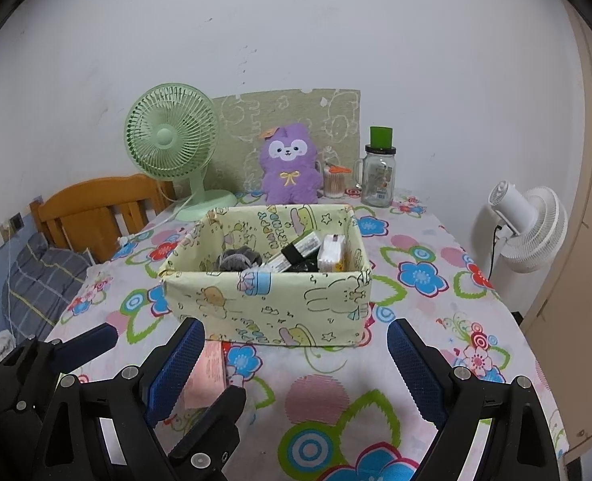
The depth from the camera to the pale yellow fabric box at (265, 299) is 20 cm.
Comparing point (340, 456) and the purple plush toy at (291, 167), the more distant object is the purple plush toy at (291, 167).
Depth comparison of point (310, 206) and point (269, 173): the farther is point (269, 173).
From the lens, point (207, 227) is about 31 cm away.
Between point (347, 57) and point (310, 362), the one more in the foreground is point (310, 362).
